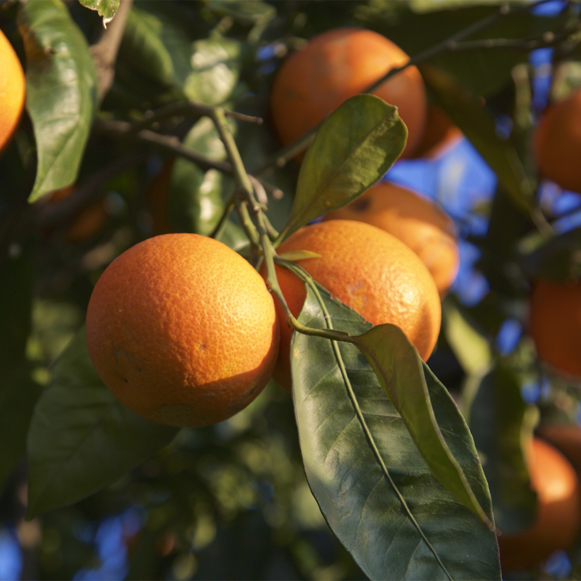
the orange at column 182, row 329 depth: 34.1 cm
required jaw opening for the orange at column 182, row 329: 7.4 cm
